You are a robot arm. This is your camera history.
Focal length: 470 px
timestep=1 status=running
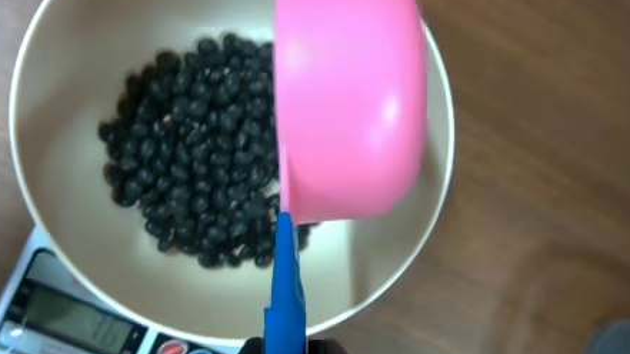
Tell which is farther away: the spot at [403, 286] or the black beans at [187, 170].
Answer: The spot at [403, 286]
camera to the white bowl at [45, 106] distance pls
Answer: 173 mm
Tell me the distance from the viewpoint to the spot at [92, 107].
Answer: 205 mm
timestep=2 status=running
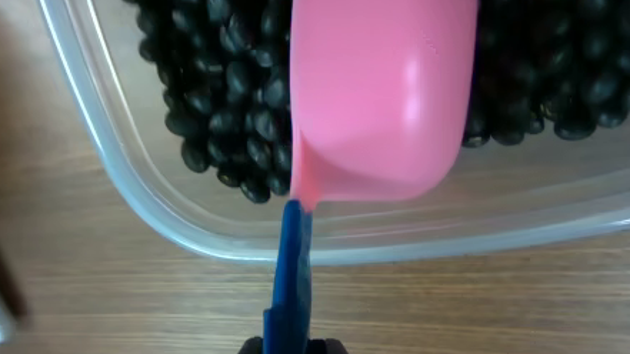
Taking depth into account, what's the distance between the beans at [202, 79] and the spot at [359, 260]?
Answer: 68 mm
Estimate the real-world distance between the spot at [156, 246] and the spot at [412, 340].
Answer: 131 mm
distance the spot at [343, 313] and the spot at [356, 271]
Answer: 24 mm
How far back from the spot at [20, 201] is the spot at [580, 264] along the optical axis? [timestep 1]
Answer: 79 mm
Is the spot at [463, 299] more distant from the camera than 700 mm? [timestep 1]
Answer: No
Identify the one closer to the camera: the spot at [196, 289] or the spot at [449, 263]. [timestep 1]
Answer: The spot at [196, 289]
